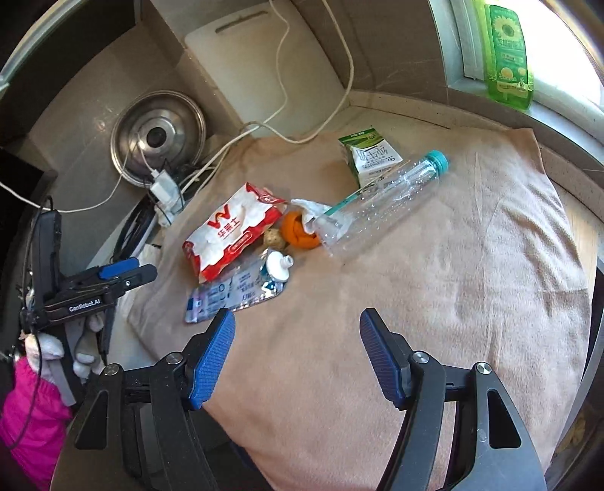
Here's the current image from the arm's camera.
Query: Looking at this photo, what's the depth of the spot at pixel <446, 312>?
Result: Roughly 166 mm from the viewpoint.
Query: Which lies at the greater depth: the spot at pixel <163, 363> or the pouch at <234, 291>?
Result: The pouch at <234, 291> lies farther out.
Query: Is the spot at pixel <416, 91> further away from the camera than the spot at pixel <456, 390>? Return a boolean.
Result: True
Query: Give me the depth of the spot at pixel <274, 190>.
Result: 383 mm.
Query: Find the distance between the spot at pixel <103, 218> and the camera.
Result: About 562 mm from the camera.
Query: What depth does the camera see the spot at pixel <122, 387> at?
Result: Estimated at 52 mm.
